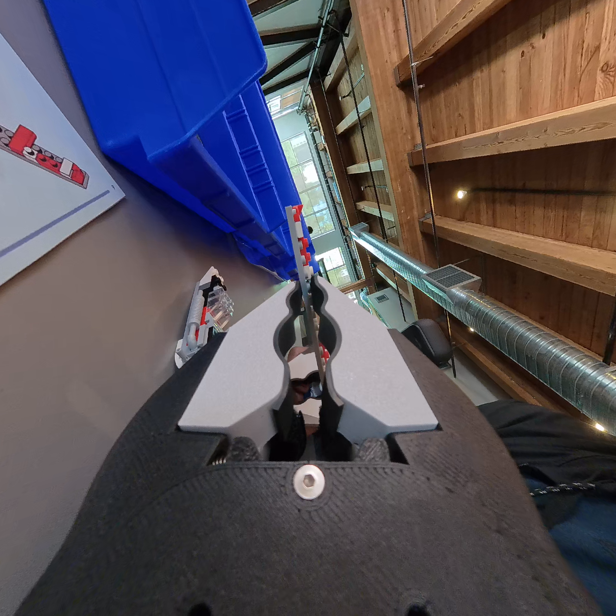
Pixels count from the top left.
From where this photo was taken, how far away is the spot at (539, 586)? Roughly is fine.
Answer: 4 centimeters
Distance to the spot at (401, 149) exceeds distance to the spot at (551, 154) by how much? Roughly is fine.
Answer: 202 centimeters
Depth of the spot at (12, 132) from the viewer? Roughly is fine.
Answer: 10 centimeters
